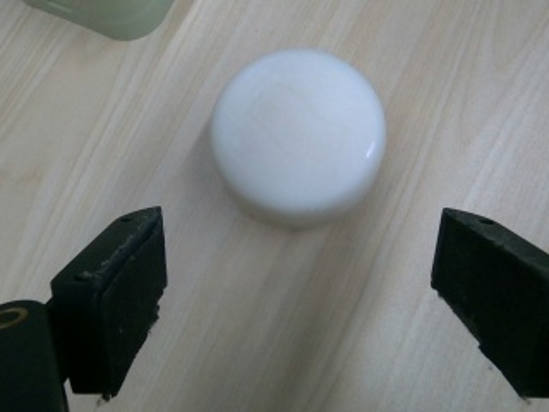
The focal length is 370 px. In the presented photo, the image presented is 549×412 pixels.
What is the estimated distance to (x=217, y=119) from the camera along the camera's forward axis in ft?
0.450

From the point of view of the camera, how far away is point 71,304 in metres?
0.064

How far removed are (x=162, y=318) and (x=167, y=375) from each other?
0.076 ft

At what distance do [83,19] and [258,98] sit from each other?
0.353 feet

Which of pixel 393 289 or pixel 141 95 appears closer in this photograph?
pixel 393 289

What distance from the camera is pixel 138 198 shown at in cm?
16.7

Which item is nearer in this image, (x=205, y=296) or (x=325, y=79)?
(x=325, y=79)

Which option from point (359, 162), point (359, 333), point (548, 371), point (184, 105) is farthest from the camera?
point (184, 105)

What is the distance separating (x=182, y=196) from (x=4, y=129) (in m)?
0.096

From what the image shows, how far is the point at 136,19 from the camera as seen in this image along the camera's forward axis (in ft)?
0.563

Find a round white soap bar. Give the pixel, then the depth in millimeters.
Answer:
[299, 136], 131 millimeters

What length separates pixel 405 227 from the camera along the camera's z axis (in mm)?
158

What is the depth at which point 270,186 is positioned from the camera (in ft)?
0.425

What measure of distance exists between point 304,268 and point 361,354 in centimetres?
4.1

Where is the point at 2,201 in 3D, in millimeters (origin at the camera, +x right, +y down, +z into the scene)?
(-127, -2, 171)

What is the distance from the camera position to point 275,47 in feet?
0.577

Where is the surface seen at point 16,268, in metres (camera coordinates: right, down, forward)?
(-0.117, 0.028, 0.165)

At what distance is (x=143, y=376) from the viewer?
15.4 cm
